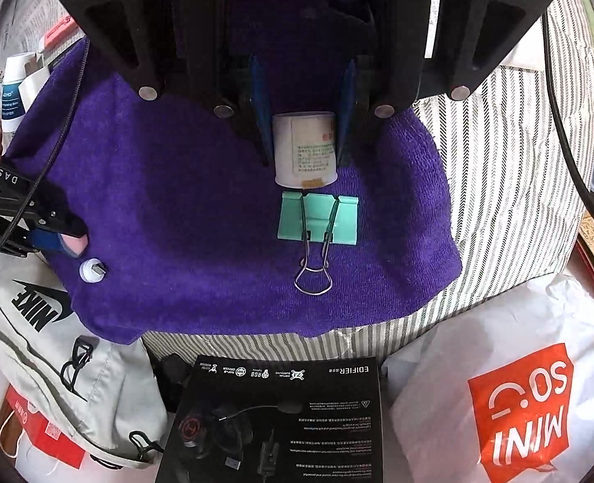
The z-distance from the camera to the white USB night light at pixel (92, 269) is 18.4 cm.
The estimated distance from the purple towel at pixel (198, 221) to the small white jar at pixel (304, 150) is 9.2 cm.
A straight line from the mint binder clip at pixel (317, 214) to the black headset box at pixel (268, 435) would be 20.4 cm long.
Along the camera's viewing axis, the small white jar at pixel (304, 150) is 9.8 cm out.
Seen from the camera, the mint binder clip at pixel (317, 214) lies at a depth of 13.1 cm.
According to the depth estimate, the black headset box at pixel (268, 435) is 18.2 cm from the camera.
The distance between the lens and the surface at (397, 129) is 8.7 cm.
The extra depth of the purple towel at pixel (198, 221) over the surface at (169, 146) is 2.8 cm.
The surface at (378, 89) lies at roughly 6.4 cm from the camera.
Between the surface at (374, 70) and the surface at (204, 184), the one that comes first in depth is the surface at (374, 70).
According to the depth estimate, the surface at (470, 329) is 16.1 cm from the camera.
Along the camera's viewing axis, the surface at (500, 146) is 11.1 cm out.
